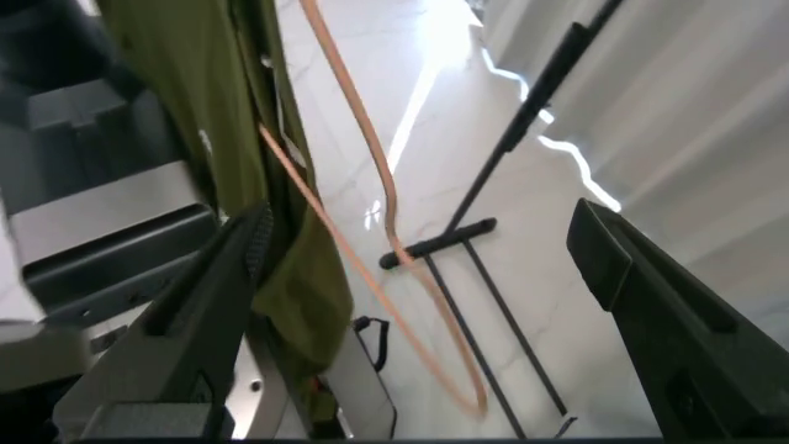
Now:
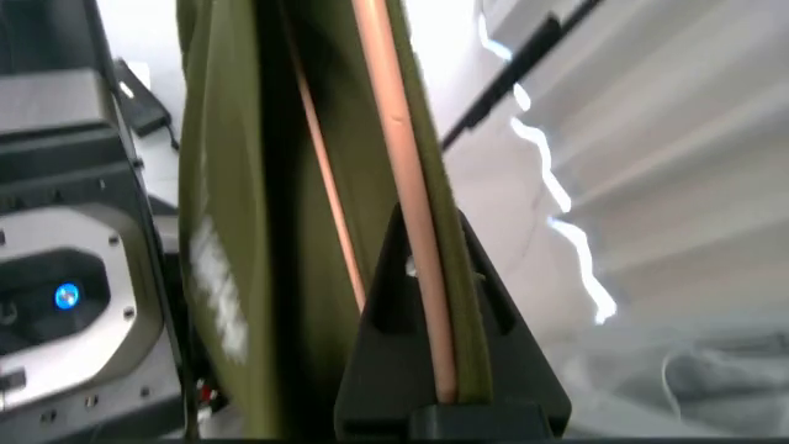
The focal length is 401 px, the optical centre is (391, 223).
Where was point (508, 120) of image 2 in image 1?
[536, 137]
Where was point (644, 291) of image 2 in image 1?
[726, 281]
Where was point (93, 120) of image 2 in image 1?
[188, 205]
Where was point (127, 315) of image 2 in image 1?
[253, 388]
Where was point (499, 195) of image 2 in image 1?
[545, 212]
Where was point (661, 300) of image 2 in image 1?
[749, 286]
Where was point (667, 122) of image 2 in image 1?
[703, 104]
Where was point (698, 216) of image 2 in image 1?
[766, 190]
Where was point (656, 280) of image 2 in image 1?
[737, 266]
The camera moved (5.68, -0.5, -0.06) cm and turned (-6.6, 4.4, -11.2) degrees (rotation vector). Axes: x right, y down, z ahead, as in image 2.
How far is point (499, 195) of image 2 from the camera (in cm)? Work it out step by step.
Match in image 1: (545, 212)
Lens distortion: small
Corrected for the turn = (545, 212) rotated by (6.6, -4.4, 11.2) degrees = (515, 193)
Shift in x = 515 - 499 = 16 px
Pixels from centre = 515 - 391 = 124 px
Depth = (focal length * move right - pixels from centre * move ahead) / shift = (401 * 5.68 - 124 * (-0.06)) / 16 = (2277.68 - (-7.44)) / 16 = 2285.12 / 16 = 142.8 cm
